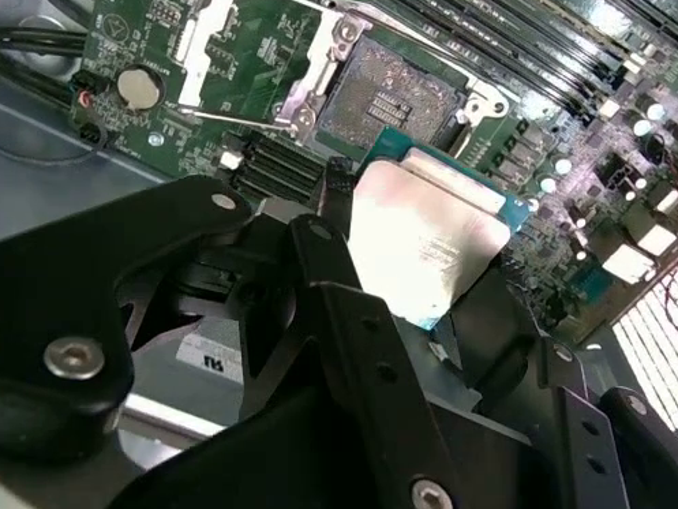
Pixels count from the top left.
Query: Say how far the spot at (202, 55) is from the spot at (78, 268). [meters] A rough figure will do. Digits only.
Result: 0.17
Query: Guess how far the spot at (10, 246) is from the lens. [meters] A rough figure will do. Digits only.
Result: 0.07
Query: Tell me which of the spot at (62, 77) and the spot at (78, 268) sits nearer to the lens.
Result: spot at (78, 268)
